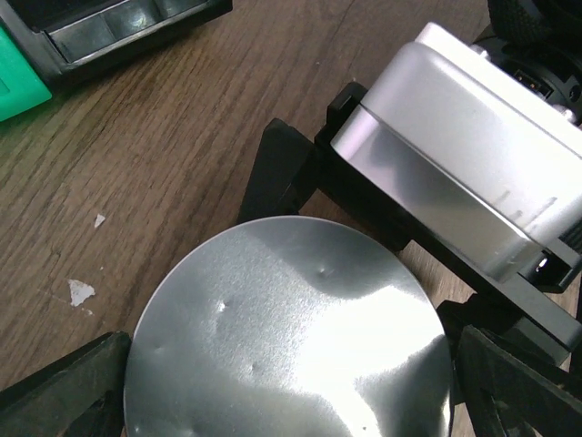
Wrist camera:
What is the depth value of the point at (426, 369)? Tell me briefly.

Close to 90 millimeters.

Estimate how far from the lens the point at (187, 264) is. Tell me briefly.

Maybe 95 millimeters.

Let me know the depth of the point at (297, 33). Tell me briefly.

Close to 256 millimeters.

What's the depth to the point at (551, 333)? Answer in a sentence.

It's 108 millimeters away.

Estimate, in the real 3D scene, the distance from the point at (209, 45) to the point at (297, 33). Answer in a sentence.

They're about 64 millimeters apart.

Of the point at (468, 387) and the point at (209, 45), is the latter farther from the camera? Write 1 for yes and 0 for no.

1

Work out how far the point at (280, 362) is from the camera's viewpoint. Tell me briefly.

Looks like 88 millimeters.

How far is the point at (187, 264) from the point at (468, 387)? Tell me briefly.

Somewhere around 78 millimeters.

